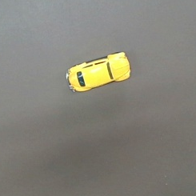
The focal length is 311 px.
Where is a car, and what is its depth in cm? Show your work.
Position in the image: (98, 72)
Opposite edges: (67, 81), (129, 64)
Span in the image = √((129 - 67)² + (81 - 64)²) = 64 px
Real span ≈ 10.8 cm
Depth = focal length · real span / span in the image = 311 · 10.8 / 64 = 52.5 cm
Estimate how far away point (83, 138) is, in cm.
56.4
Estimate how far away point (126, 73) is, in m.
0.529
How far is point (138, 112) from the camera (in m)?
0.562
